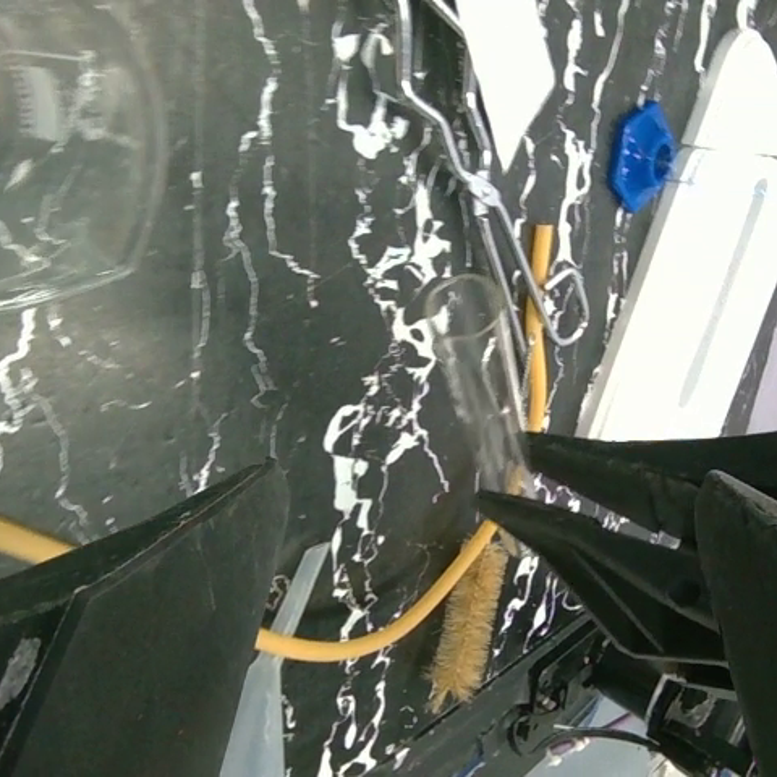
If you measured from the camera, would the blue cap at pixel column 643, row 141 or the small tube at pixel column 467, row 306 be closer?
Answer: The small tube
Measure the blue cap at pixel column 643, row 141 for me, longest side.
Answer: 5.6 cm
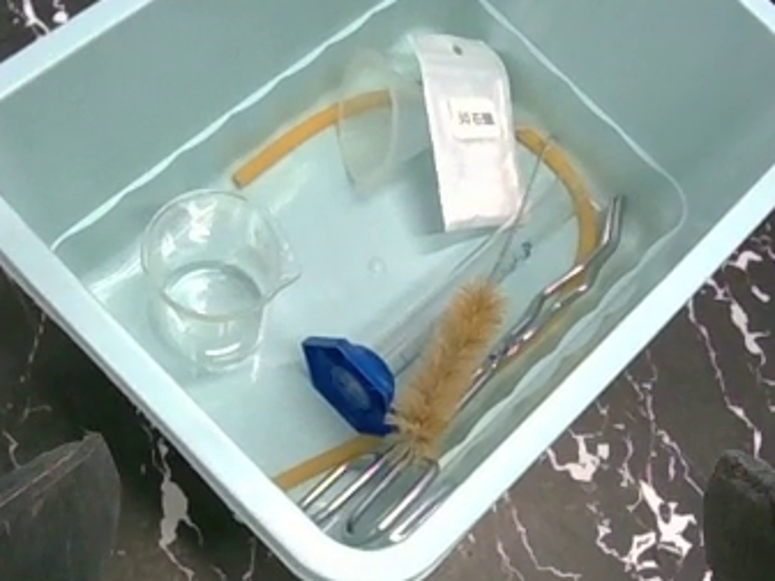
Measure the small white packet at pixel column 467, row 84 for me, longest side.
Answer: 9.4 cm
